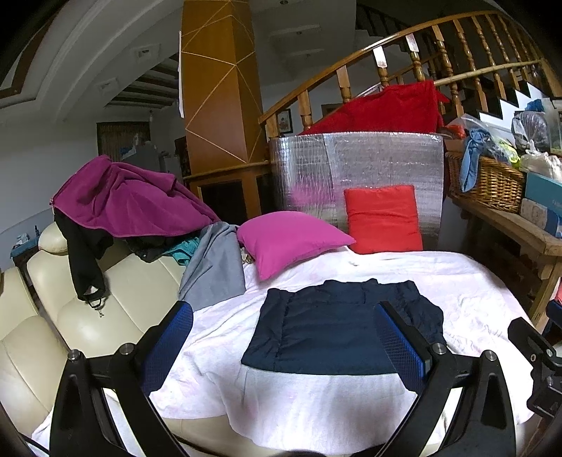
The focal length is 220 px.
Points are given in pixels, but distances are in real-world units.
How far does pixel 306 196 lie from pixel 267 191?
232mm

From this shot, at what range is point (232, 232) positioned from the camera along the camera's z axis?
0.931m

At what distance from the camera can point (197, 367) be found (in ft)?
1.482

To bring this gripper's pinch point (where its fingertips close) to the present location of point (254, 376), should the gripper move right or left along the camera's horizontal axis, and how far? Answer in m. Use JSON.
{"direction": "left", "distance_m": 0.059}

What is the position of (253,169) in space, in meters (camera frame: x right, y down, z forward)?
(-0.141, -0.368, 1.062)

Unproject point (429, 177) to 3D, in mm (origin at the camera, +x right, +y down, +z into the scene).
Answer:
(827, -348, 944)

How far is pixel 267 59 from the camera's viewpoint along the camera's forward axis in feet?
9.476

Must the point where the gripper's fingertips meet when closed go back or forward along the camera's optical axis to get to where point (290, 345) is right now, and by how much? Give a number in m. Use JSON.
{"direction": "forward", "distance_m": 0.315}

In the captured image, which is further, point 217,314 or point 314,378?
point 217,314

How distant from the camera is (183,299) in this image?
72.0cm

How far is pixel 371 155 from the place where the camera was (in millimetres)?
1031

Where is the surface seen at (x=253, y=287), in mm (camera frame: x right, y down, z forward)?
(-107, 185, 823)

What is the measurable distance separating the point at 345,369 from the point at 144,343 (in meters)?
0.431

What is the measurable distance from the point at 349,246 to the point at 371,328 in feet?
1.990

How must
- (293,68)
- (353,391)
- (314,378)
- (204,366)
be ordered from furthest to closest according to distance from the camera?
(293,68), (204,366), (314,378), (353,391)

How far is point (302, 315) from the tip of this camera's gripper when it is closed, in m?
0.424

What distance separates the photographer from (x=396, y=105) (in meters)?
0.883

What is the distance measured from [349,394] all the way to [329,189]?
1048mm

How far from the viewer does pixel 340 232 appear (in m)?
0.838

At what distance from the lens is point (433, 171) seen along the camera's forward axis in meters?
0.916

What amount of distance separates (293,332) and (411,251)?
74.3 cm

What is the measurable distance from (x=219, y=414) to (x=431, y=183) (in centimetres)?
134.1

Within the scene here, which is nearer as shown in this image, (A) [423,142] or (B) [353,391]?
(B) [353,391]

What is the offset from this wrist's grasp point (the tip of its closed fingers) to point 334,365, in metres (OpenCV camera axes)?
(0.115, 0.227, 0.256)

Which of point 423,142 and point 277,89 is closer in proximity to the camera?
point 423,142

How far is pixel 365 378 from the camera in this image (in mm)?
367

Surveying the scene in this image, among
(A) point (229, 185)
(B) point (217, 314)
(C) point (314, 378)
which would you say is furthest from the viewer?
(A) point (229, 185)
